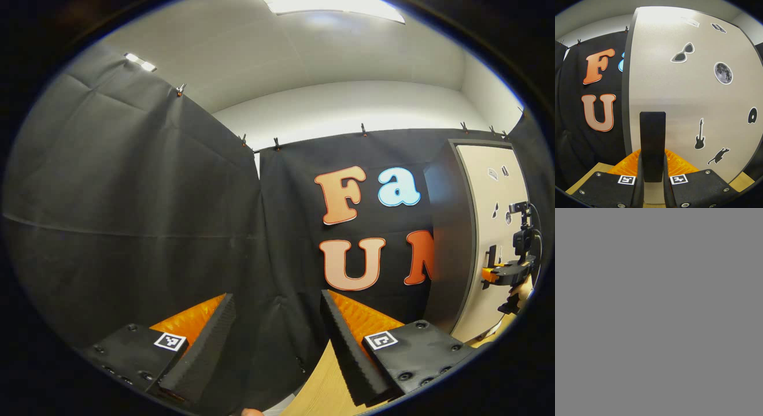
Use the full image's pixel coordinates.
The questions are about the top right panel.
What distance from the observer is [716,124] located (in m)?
0.158

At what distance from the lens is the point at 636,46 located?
15.3 cm

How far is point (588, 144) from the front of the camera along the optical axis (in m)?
0.692

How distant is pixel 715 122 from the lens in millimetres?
158

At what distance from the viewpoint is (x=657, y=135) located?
0.108 metres

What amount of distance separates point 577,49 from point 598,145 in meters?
1.158

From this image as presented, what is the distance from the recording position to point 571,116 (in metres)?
0.634

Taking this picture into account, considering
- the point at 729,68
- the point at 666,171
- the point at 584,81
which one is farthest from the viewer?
the point at 584,81

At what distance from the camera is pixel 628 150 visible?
0.156 m

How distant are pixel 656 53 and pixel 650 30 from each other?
7.5 centimetres

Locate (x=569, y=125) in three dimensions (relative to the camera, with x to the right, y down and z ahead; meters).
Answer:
(-0.804, 0.222, 0.602)

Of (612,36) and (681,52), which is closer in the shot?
(681,52)

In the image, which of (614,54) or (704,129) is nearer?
(704,129)

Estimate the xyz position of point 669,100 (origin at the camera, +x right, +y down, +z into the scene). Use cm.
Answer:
(1.7, -0.6, 15.6)

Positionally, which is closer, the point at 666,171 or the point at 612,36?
the point at 666,171

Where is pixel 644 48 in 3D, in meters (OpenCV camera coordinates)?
(-0.024, -0.114, 0.153)

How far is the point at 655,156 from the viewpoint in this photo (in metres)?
0.106

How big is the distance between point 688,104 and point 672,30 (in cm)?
17.7

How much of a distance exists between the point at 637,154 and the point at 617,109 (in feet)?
1.983

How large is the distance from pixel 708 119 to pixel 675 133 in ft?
0.210

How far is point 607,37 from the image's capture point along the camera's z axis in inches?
26.30

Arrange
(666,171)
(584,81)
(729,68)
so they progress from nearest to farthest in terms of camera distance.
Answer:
(666,171) → (729,68) → (584,81)

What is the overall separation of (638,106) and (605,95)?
0.612 m
